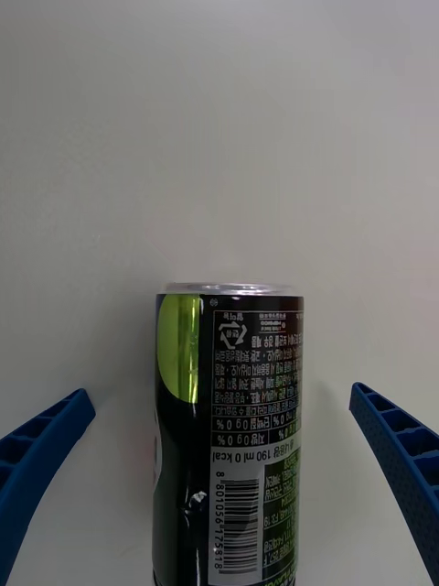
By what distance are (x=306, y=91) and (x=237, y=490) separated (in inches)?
6.78

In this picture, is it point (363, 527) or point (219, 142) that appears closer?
point (219, 142)

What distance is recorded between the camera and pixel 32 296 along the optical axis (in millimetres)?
132

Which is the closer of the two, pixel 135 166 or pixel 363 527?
pixel 135 166

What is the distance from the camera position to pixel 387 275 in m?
0.187

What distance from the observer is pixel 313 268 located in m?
0.172

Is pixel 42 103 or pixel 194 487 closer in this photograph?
pixel 194 487

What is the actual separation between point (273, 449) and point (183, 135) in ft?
0.410

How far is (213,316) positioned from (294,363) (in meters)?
0.032

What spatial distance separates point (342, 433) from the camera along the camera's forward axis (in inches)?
7.04

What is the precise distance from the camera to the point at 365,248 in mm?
182

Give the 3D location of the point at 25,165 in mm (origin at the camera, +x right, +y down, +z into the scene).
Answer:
(-70, -48, 131)

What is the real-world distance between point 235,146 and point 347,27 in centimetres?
9.1

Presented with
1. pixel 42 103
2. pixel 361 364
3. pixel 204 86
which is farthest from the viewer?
pixel 361 364

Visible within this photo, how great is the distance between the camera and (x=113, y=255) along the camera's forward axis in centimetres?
14.1

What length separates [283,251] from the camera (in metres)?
0.167

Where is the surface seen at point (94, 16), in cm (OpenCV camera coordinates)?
(-4.7, -10.8, 13.8)

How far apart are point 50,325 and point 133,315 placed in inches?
1.20

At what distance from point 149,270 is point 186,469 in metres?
0.075

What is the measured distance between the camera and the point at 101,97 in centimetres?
13.9

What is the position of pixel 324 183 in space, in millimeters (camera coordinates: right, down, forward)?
(53, -54, 174)

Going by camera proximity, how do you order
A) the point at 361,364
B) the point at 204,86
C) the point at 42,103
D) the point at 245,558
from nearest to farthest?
1. the point at 245,558
2. the point at 42,103
3. the point at 204,86
4. the point at 361,364

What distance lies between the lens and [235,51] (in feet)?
0.518
